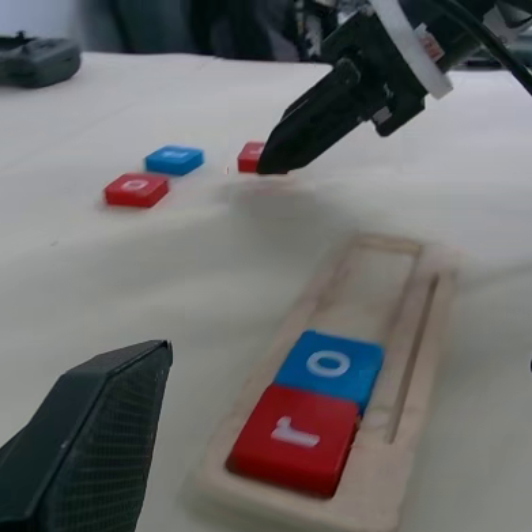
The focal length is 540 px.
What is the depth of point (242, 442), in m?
0.163
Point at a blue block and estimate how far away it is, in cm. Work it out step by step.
Pixel: (332, 366)
Edge pixels: (290, 351), (375, 381)
Span in the image = sqrt((375 - 290)^2 + (381 - 351)^2) = 90 px
Actual span ≈ 3.4 cm
Distance = focal length * actual span / span in the image = 540 * 3.4 / 90 = 20.4 cm
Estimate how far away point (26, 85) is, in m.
0.589
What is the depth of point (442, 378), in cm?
21.6
